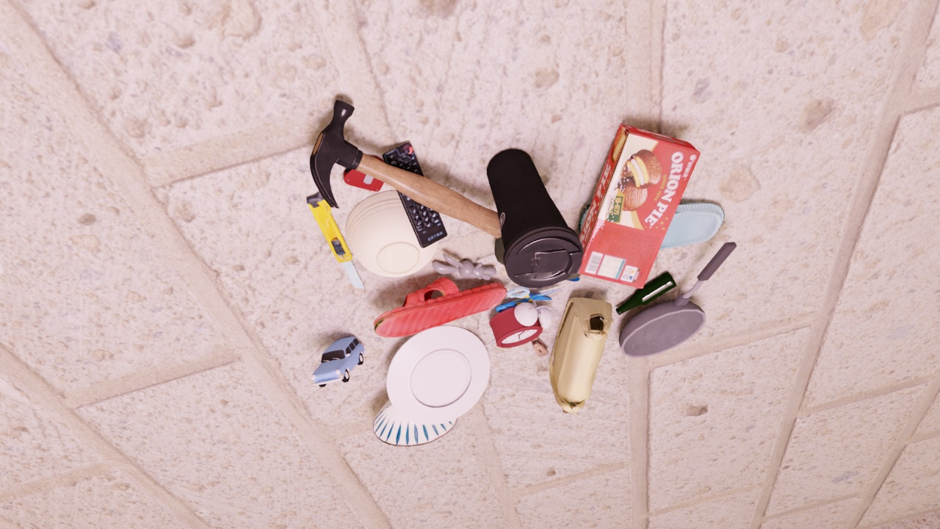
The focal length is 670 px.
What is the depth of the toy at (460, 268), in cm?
115.0
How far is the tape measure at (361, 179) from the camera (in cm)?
97.6
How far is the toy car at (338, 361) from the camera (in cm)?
118.6
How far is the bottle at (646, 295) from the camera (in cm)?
129.0
